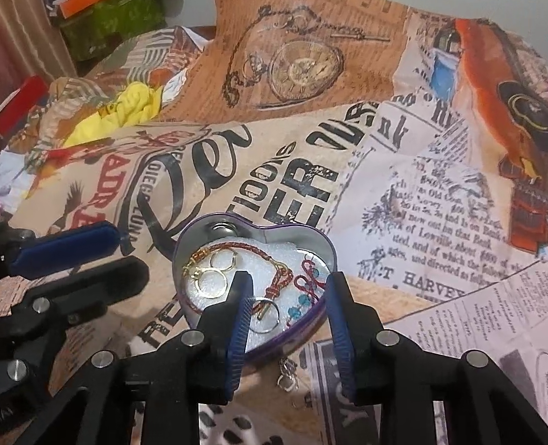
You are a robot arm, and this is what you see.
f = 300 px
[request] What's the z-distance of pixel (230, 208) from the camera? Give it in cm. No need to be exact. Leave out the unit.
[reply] 24
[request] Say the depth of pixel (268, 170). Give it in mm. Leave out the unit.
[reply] 251
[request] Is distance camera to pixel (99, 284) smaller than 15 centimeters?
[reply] Yes.
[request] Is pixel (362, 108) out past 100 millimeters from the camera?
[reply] Yes.
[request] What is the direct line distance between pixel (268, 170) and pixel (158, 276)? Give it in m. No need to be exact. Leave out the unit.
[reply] 0.13
